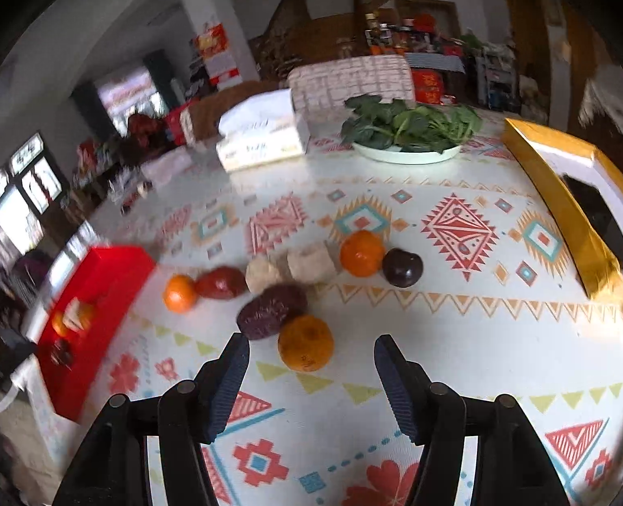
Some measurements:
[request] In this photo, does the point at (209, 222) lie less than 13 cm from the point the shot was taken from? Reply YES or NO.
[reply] NO
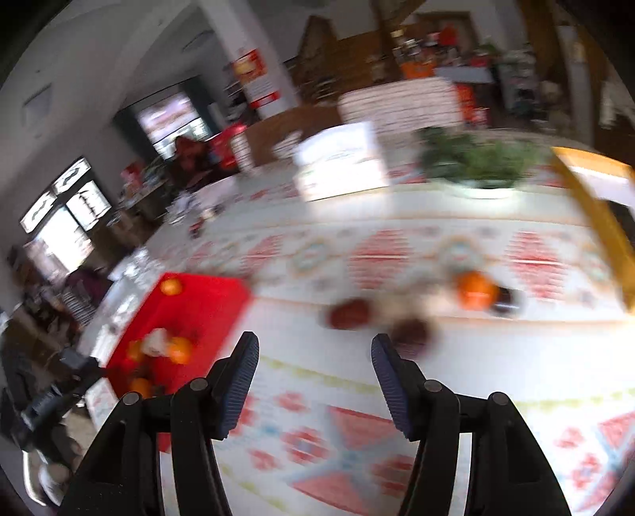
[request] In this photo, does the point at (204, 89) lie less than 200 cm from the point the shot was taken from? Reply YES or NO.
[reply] NO
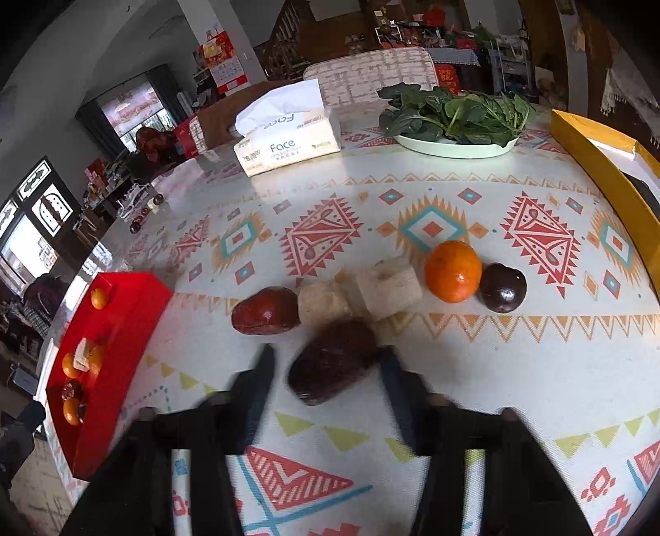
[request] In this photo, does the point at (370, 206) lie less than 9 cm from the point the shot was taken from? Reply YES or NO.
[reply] NO
